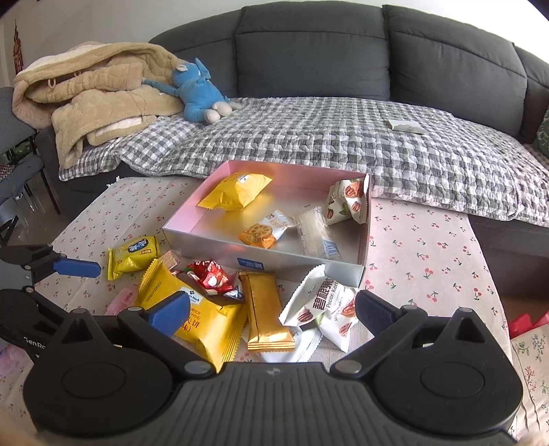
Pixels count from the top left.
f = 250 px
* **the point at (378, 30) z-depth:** 645 mm.
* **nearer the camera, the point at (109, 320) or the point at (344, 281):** The point at (109, 320).
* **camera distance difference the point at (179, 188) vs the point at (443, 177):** 133 mm.
